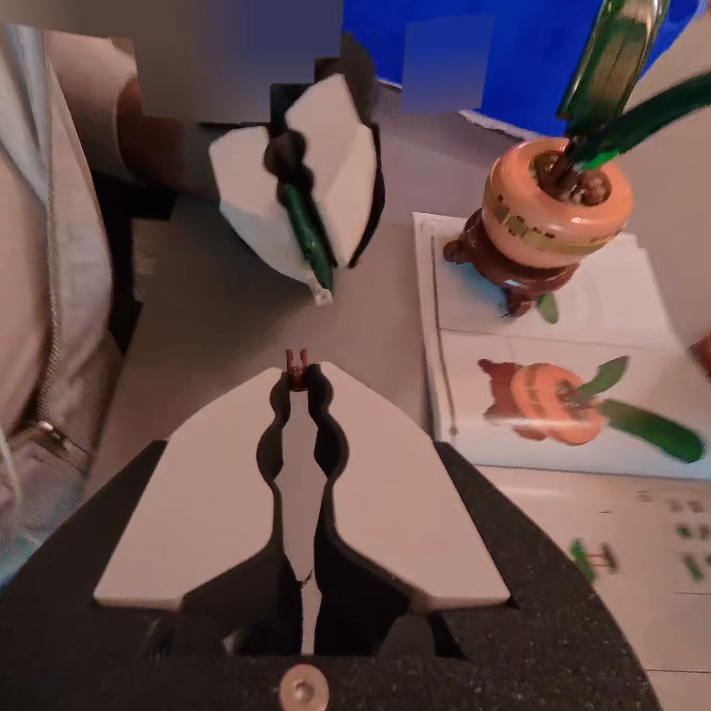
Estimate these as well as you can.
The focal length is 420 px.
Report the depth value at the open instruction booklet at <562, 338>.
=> 11.9 inches
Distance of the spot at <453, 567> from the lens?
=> 2.6 inches
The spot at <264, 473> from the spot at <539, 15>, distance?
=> 15.8 inches
